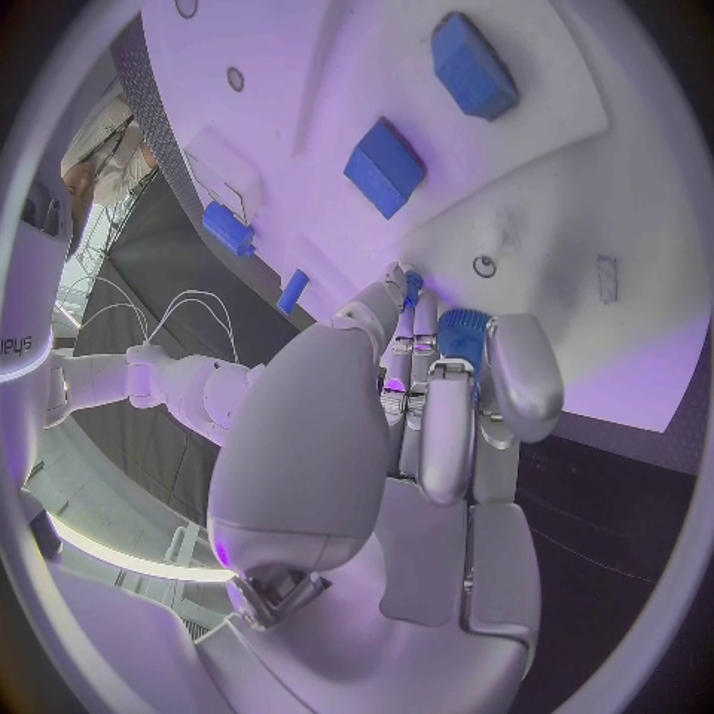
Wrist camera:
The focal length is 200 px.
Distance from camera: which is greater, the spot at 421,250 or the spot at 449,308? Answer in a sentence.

Of the spot at 421,250 and the spot at 449,308, the one farther from the camera is the spot at 449,308.

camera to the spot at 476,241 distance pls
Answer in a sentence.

From the viewpoint of this photo, the spot at 476,241 is 2.9 inches away.

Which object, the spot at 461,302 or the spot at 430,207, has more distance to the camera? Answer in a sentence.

Checking the spot at 461,302 against the spot at 430,207, the farther from the camera turns out to be the spot at 461,302.

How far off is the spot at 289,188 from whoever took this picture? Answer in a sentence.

Measured from the camera, the spot at 289,188 is 4.3 inches away.

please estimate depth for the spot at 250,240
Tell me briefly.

The depth at the spot at 250,240 is 8.1 inches.

